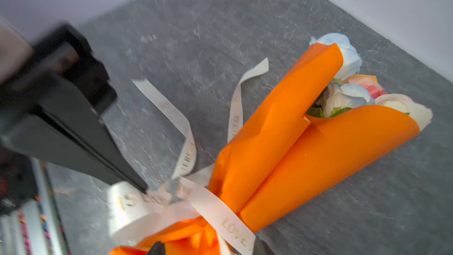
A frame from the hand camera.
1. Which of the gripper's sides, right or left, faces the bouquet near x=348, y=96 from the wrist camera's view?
right
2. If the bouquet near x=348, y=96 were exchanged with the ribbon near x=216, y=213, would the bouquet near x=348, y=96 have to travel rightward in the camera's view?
no
